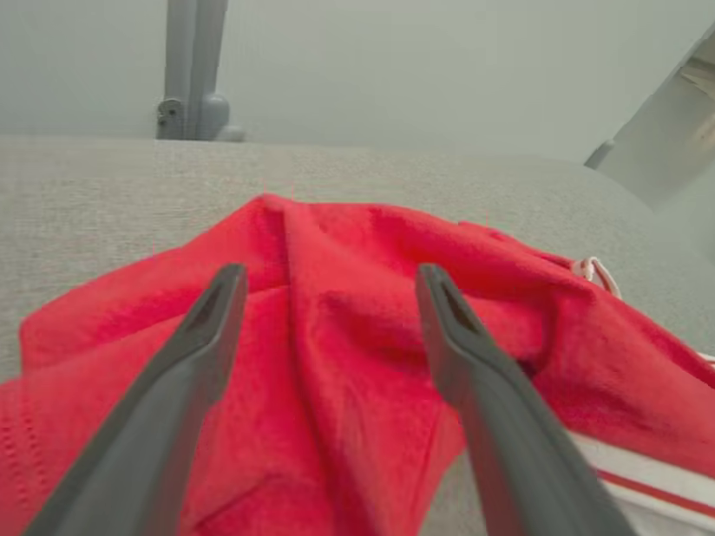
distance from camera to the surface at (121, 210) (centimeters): 21.4
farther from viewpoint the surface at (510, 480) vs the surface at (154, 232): surface at (154, 232)
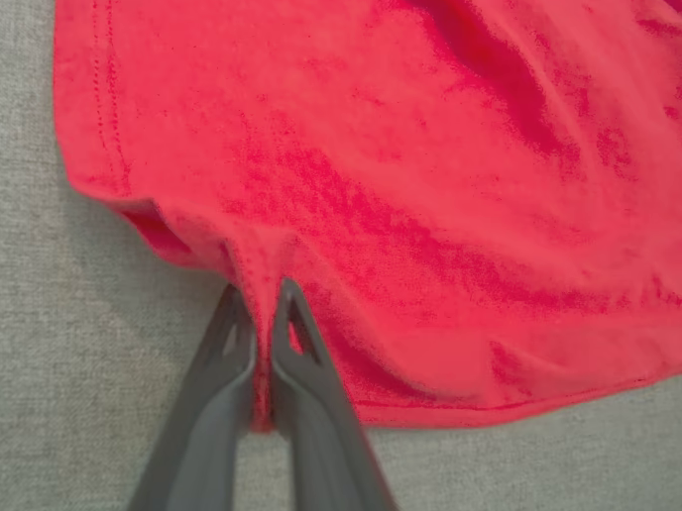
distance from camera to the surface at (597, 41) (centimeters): 26.9
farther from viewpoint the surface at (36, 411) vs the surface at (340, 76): surface at (340, 76)
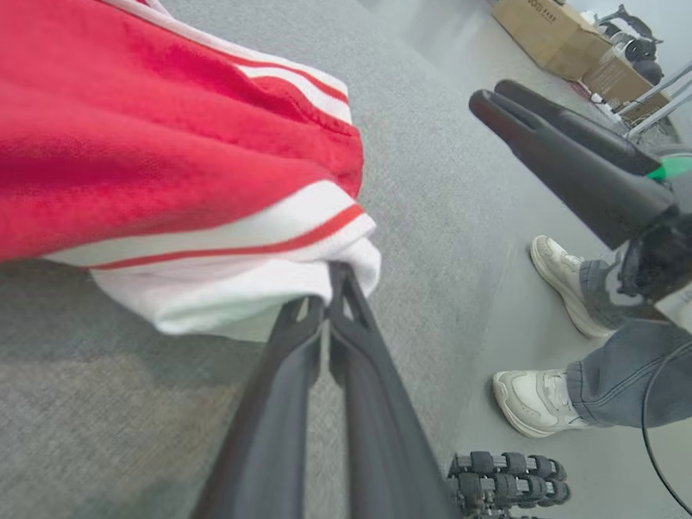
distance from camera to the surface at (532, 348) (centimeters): 77.3
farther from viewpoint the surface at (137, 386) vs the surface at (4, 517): surface at (137, 386)
